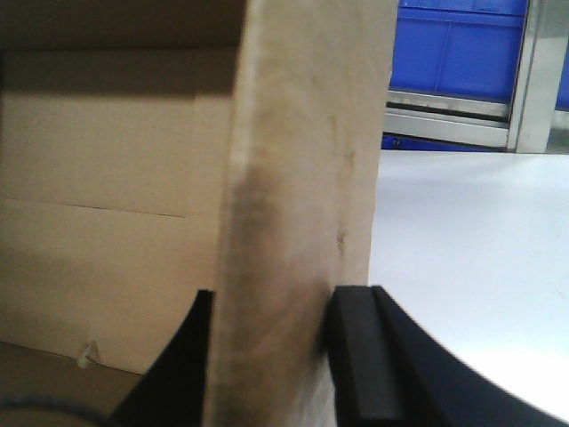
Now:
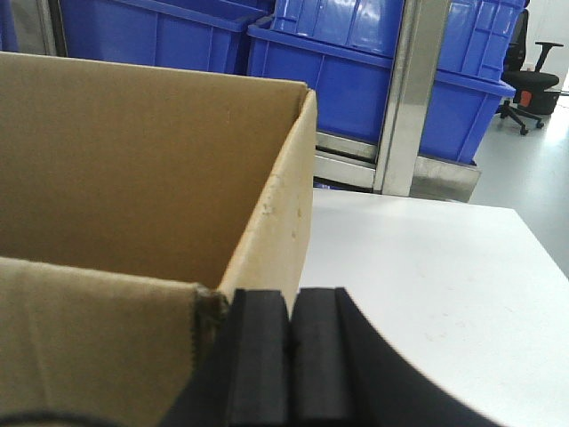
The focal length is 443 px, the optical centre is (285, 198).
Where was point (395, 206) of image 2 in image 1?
[529, 164]
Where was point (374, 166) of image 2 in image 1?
[507, 125]
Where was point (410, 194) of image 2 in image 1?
[546, 150]
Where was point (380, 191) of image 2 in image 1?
[515, 150]
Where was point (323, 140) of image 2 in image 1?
[453, 104]
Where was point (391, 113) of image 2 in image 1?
[524, 72]
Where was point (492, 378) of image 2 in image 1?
out of view
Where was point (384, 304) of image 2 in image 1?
[519, 267]
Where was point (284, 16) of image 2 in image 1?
out of view
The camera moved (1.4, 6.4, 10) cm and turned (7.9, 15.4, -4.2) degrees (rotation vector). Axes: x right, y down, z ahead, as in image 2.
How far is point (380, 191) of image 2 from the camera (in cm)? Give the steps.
In image 1: (515, 150)
Lens distortion: small
With the camera's turn undone = (515, 150) rotated by (-7.9, -15.4, 4.2) degrees = (379, 224)
Disparity in y = 224 - 191 = 33 px
Pixels from centre = 224 - 198 = 26 px
Depth = (focal length · move down - pixels from centre · move ahead) / disparity = (443 · 6.4 - 26 · 10) / 33 = (2835.2 - 260) / 33 = 2575.2 / 33 = 78.0 cm
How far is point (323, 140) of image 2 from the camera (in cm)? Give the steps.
In image 1: (453, 104)
Lens distortion: small
With the camera's turn undone = (453, 104) rotated by (-7.9, -15.4, 4.2) degrees = (329, 178)
Disparity in y = 178 - 140 = 38 px
Pixels from centre = 178 - 198 = -20 px
Depth = (focal length · move down - pixels from centre · move ahead) / disparity = (443 · 6.4 - (-20) · 10) / 38 = (2835.2 - (-200)) / 38 = 3035.2 / 38 = 79.9 cm
